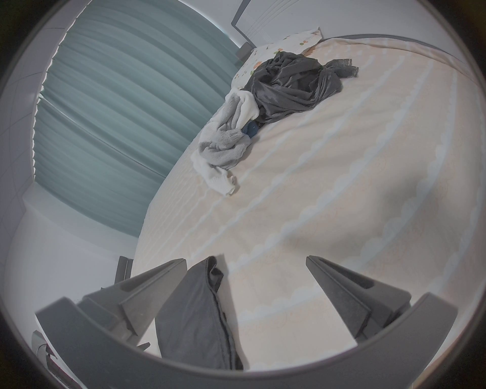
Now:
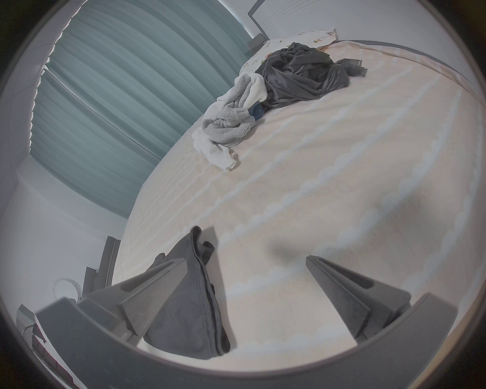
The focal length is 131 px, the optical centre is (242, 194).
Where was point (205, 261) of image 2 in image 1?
[216, 290]
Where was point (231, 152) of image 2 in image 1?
[229, 175]
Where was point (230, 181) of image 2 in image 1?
[231, 207]
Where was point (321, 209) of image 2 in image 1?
[321, 240]
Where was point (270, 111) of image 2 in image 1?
[265, 126]
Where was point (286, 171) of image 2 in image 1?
[285, 197]
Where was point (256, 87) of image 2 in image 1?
[246, 105]
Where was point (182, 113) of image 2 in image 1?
[181, 131]
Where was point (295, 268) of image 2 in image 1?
[297, 298]
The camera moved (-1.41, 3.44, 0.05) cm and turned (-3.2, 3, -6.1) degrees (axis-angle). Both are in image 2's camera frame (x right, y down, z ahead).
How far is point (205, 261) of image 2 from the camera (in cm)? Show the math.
Same point in image 1: (216, 290)
Lens distortion: too large to triangulate
Depth: about 19.3 cm
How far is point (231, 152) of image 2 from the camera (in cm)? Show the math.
Same point in image 1: (229, 175)
Lens distortion: small
Without the rotation = (229, 175) rotated by (3.2, -3, 6.1) degrees = (224, 166)
Parallax in y = 166 - 152 = 14 px
Pixels from centre = 166 - 194 = -28 px
Depth = (focal length * move down - pixels from centre * move ahead) / parallax = (131 * 3.44 - (-28) * 0.05) / 14 = (450.64 - (-1.4)) / 14 = 452.04 / 14 = 32.3 cm
